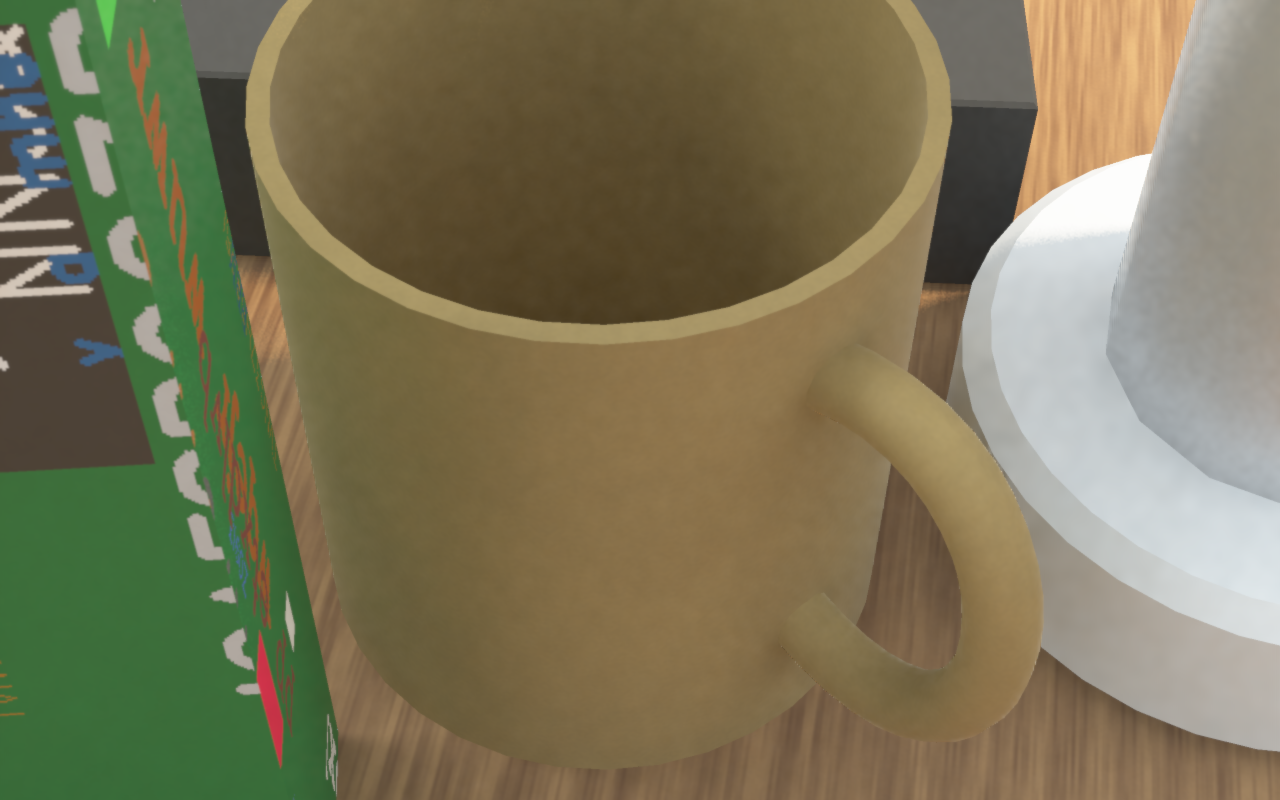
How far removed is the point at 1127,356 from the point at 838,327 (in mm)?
78

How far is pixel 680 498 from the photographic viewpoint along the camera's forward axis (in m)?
0.241

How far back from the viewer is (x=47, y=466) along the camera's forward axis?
181 millimetres

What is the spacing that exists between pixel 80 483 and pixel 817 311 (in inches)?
3.43

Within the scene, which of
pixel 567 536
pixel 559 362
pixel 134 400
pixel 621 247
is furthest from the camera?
pixel 621 247

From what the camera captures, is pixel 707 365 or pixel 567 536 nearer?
pixel 707 365

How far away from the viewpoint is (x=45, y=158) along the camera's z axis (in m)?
0.152

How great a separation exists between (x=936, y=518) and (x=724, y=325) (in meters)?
0.035

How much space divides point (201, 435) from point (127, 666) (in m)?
0.037

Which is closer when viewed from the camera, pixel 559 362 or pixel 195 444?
pixel 195 444

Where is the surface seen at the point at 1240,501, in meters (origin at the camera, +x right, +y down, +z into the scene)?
(0.088, 0.015, 0.280)

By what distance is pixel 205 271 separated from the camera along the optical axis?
19.3 cm

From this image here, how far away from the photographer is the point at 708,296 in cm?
33.1

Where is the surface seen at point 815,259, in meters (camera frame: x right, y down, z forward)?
(0.028, -0.022, 0.305)

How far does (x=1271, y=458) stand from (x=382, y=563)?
0.419ft

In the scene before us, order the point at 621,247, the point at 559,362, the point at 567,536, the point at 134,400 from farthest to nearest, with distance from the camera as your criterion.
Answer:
the point at 621,247 → the point at 567,536 → the point at 559,362 → the point at 134,400

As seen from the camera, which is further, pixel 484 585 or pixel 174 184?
pixel 484 585

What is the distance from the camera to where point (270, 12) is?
1.102ft

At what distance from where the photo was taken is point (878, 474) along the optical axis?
274 millimetres

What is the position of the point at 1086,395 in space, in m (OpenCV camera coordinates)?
(0.068, -0.001, 0.293)

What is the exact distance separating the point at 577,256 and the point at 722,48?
0.054m

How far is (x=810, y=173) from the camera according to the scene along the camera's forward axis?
29.5 cm

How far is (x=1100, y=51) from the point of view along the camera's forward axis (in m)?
0.400
